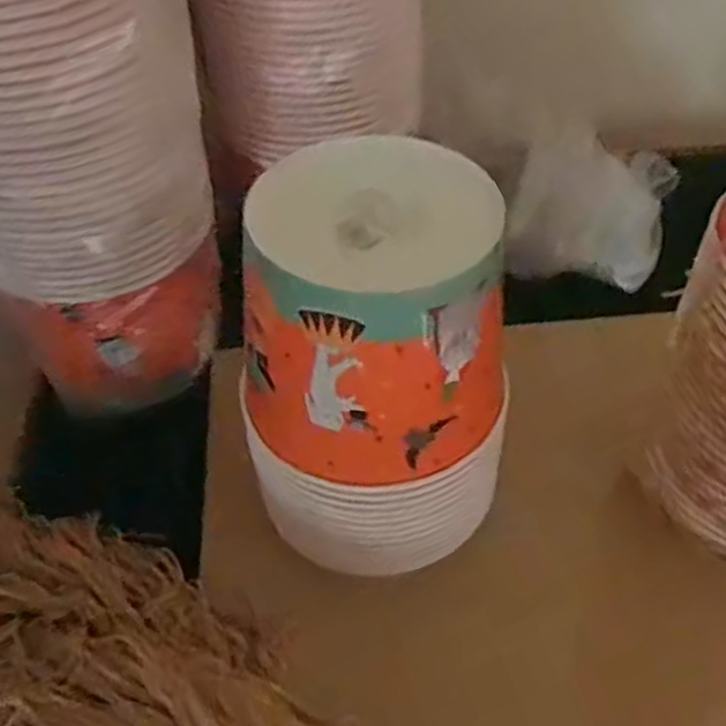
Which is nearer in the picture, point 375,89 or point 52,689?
point 52,689

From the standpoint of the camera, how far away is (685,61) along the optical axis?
2.590 ft

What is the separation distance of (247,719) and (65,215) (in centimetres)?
29.8

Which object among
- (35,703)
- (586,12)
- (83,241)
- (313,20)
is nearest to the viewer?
(35,703)

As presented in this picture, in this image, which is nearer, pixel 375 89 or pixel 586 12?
pixel 375 89

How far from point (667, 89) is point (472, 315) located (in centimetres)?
57.0

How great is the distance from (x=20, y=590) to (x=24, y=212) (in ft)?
0.71

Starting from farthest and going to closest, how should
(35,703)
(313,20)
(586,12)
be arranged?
(586,12) > (313,20) > (35,703)

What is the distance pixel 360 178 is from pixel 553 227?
286mm

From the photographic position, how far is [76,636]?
1.387 ft

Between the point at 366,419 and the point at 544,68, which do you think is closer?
the point at 366,419

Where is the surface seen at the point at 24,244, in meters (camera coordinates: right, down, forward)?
(-0.201, -0.071, 0.465)

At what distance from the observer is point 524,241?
0.65 m

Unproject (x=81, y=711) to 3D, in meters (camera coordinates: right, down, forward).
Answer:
(-0.137, 0.169, 0.385)

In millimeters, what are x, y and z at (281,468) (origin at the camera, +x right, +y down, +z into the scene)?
(-49, 62, 466)

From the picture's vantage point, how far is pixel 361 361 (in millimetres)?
372

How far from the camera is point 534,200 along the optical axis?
0.65 metres

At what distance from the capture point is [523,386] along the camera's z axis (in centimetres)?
62.5

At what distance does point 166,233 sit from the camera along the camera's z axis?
0.50 meters

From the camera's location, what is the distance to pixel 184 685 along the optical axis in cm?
39.0

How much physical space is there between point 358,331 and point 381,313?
0.01 metres

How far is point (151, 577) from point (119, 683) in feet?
0.28

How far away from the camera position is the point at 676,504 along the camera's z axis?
50.6 centimetres
